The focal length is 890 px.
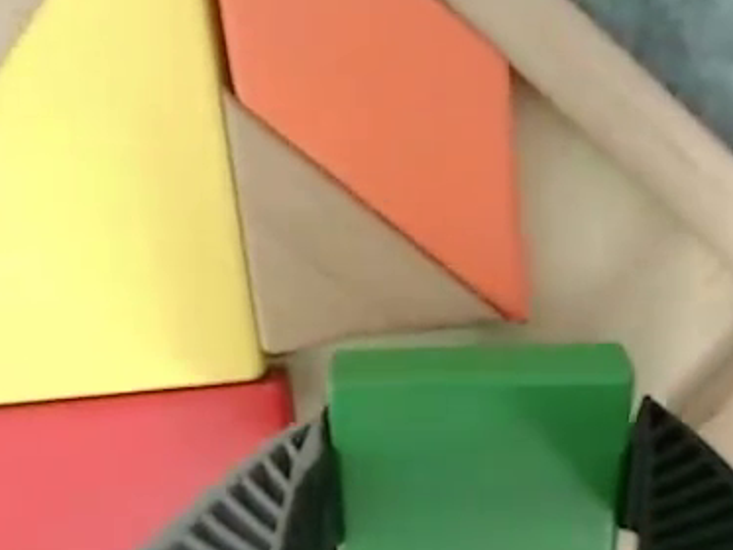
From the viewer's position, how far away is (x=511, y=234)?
113mm

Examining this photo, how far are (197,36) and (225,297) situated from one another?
32mm

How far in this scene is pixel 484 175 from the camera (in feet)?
0.365

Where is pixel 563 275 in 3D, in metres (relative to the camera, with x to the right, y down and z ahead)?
(0.026, 0.000, 0.117)

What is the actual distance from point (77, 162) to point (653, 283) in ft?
0.244

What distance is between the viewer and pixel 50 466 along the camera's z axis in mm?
123

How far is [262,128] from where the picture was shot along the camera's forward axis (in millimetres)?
111

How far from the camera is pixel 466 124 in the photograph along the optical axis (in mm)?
110

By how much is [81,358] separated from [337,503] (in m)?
0.039

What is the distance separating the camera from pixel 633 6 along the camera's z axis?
113 millimetres

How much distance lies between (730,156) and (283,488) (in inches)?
2.63

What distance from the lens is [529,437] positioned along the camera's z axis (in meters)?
0.107

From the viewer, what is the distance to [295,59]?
0.109 m

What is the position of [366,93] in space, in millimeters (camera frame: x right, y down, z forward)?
(0, -22, 109)

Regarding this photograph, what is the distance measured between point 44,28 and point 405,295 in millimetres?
54

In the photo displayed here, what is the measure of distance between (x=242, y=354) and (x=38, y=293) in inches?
1.06

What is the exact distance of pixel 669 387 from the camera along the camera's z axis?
0.120 m

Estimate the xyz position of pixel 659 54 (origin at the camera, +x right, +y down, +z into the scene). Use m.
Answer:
(0.038, -0.028, 0.114)
